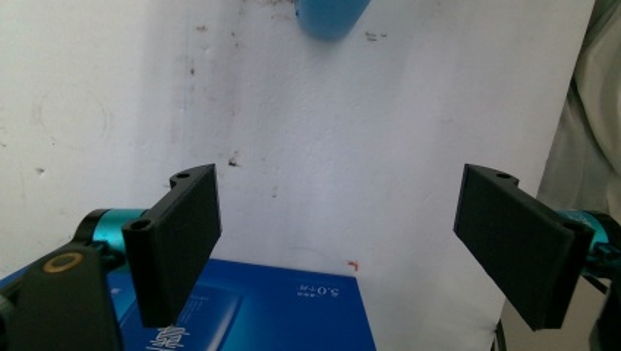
Work out how far the spot at pixel 368,75 is from the camera's viewpoint. (in inches) Round it. Number only.
Answer: 10
How much distance separates the camera from the spot at pixel 425,297 (inches)? Round it. Number only.
Answer: 11
Is the spot at pixel 328,161 farther from the camera than the spot at pixel 596,68, or is it the other way around?
Answer: spot at pixel 596,68
Is the gap between the camera and the spot at pixel 328,170 smaller than 5 inches? Reply YES or NO.
Answer: NO.
If you stretched a string from the spot at pixel 425,297 straight to the spot at pixel 208,106, how long would it be (inches)? Round it. Number only.
Answer: 10
How far from the camera would you say the spot at pixel 208,106 is (inches)? Round it. Number only.
Answer: 10
What distance separates the spot at pixel 16,204 from the camera (inches)? Round it. Number only.
Answer: 10
